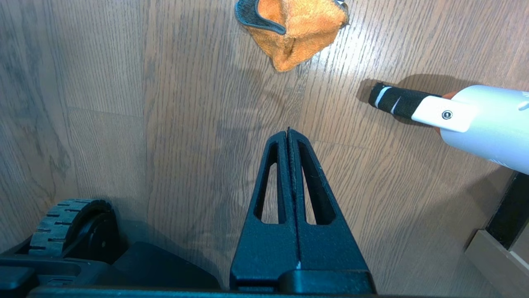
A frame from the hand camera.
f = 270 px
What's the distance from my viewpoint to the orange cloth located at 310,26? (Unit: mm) Approximately 317 mm.
